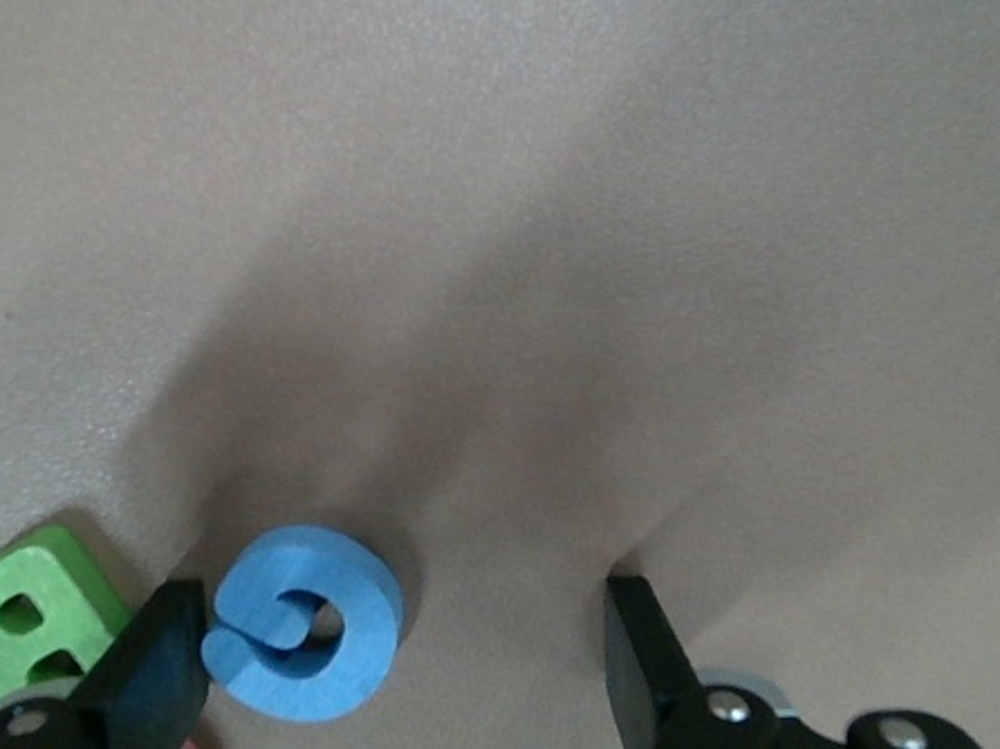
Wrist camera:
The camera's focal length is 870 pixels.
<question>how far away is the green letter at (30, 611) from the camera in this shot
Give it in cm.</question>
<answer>14.5cm</answer>
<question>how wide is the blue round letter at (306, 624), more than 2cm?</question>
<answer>Yes</answer>
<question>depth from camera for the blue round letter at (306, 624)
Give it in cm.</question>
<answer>14.2cm</answer>
